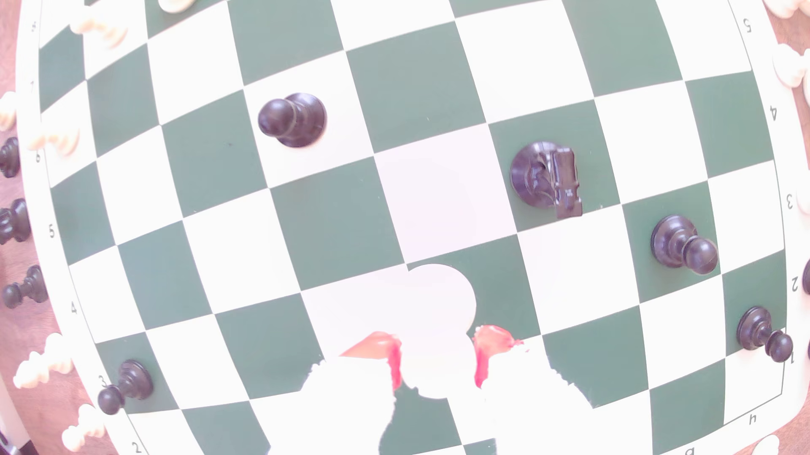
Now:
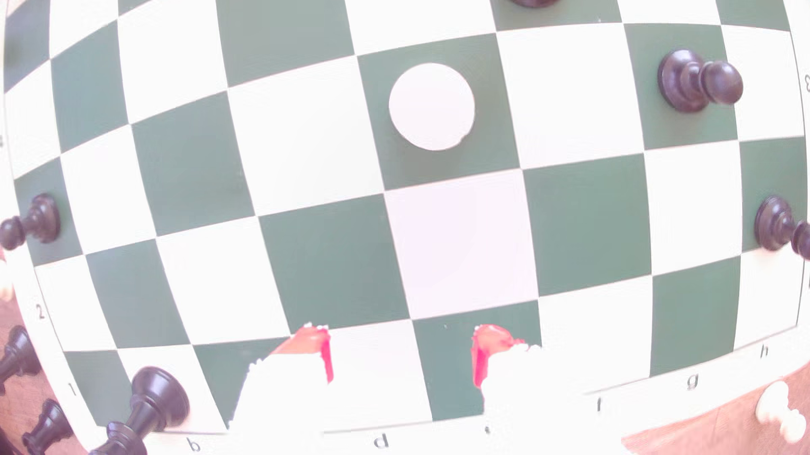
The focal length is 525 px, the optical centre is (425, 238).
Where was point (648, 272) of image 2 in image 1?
[645, 388]
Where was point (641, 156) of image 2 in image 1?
[636, 307]
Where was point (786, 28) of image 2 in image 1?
[771, 158]
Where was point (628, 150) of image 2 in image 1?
[626, 306]
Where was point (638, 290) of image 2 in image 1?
[640, 401]
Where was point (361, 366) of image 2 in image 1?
out of view
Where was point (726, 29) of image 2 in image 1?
[712, 181]
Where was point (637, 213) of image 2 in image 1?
[636, 349]
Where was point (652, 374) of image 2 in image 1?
out of view
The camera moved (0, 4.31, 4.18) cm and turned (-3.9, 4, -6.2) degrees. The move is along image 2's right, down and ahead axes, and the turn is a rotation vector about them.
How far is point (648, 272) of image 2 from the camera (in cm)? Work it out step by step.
Match in image 1: (645, 388)
Lens distortion: too large to triangulate
Estimated depth: about 14.2 cm
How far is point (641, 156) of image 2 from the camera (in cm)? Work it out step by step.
Match in image 1: (636, 307)
Lens distortion: too large to triangulate
Estimated depth: about 13.3 cm
